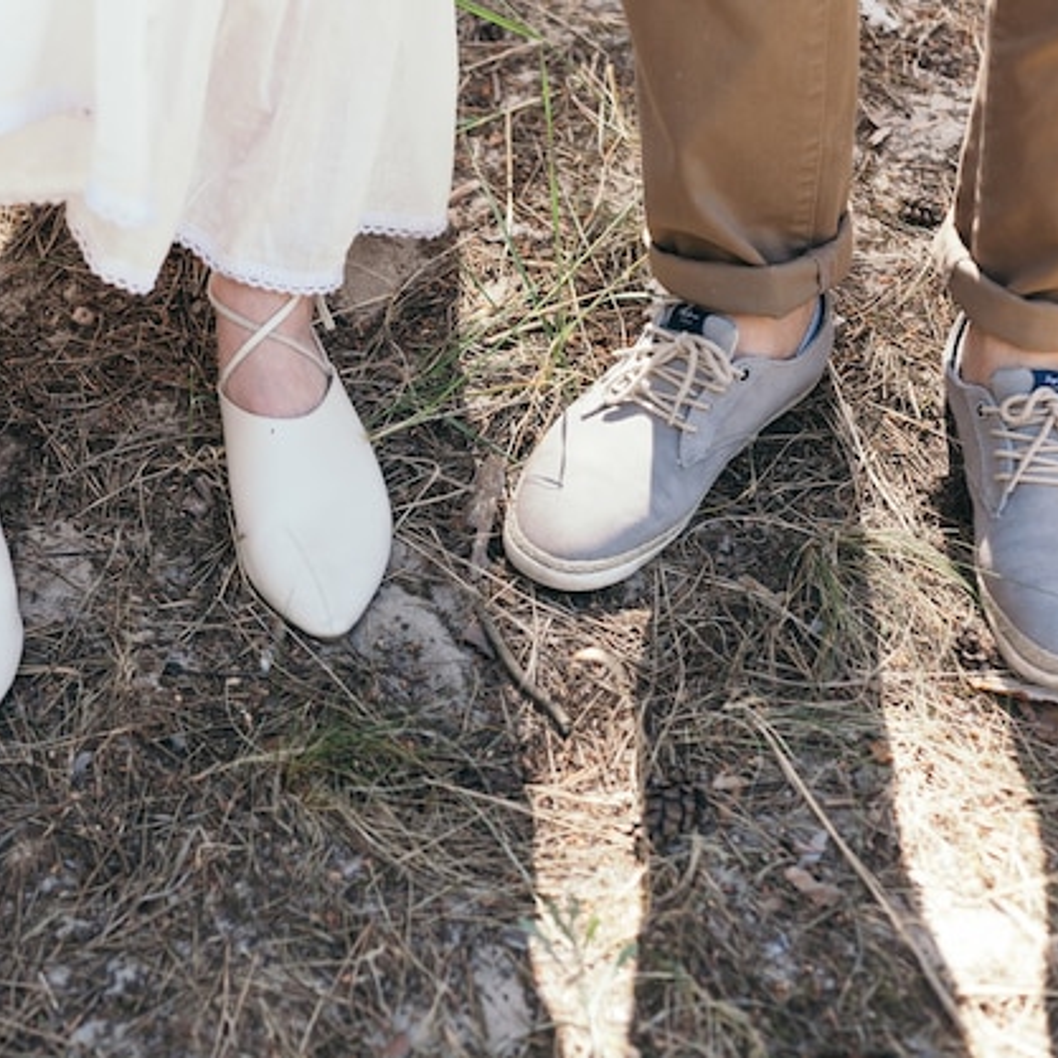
Prompt: What distance separates the rolled trouser cuff at (1031, 310) from the camera, in metres? Number only.
Response: 1.33

Prompt: depth from camera for the small twig at (866, 879)
(in metres) Number only.
Response: 1.24

Prompt: How far do you reckon the rolled trouser cuff at (1031, 310) is from the small twig at (866, 879), in metres? Number only.
Response: 0.32

Prompt: 0.02m wide hole, the small twig at (866, 879) pass or not
Write 1 for yes and 0 for no.
Response: 1

